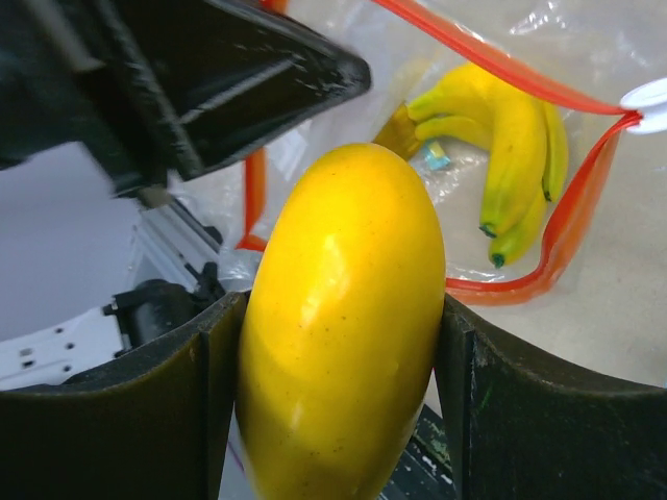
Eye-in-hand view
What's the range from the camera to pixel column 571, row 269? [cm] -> 28.5
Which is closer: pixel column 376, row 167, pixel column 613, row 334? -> pixel column 376, row 167
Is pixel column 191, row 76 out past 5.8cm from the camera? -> yep
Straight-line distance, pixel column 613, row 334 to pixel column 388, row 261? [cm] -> 24.2
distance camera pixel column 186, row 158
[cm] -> 14.8
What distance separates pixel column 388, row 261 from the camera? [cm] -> 10.3
